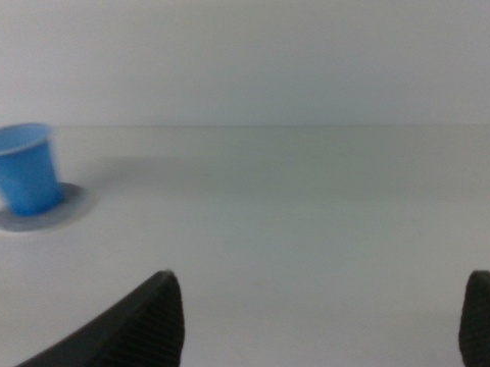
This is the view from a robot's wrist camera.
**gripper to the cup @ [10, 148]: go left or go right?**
Left

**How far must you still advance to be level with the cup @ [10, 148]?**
0.33 m

